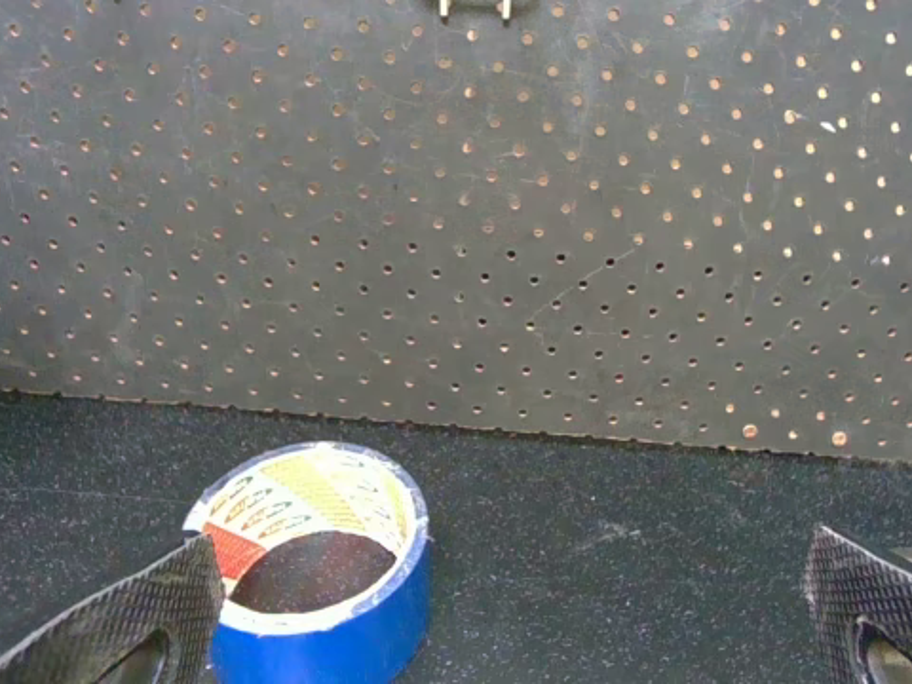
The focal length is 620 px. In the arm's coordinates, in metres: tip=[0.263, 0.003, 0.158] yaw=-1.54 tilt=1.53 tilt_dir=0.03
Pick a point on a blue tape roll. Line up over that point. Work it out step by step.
Blue tape roll: pixel (350, 643)
Spot straight below the gripper: below the picture
Offset right in the picture ≈ -0.047 m
Offset up in the picture ≈ 0.056 m
Picture right, in the arm's axes = (cos(yaw), sin(yaw)) = (cos(-1.54), sin(-1.54)) = (0.031, -1.000)
Picture up, in the arm's axes = (-sin(yaw), cos(yaw)) = (1.000, 0.031)
Move = offset right × picture right + offset up × picture up = -0.047 × (0.031, -1.000) + 0.056 × (1.000, 0.031) = (0.055, 0.049) m
New position = tip + move = (0.263, 0.003) + (0.055, 0.049) = (0.318, 0.052) m
Length of the move = √(0.055² + 0.049²) = 0.074 m
Already lined up (within 0.02 m)? 0.074 ≥ 0.02, so no
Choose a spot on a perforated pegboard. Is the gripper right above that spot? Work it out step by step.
Perforated pegboard: pixel (671, 219)
Spot straight below the gripper: below the picture
Offset right in the picture ≈ 0.076 m
Offset up in the picture ≈ 0.232 m
Picture right, in the arm's axes = (cos(yaw), sin(yaw)) = (cos(-1.54), sin(-1.54)) = (0.031, -1.000)
Picture up, in the arm's axes = (-sin(yaw), cos(yaw)) = (1.000, 0.031)
Move = offset right × picture right + offset up × picture up = 0.076 × (0.031, -1.000) + 0.232 × (1.000, 0.031) = (0.234, -0.069) m
New position = tip + move = (0.263, 0.003) + (0.234, -0.069) = (0.497, -0.066) m
Length of the move = √(0.234² + (-0.069)²) = 0.244 m
Lined up (within 0.02 m)? 0.244 ≥ 0.02, so no
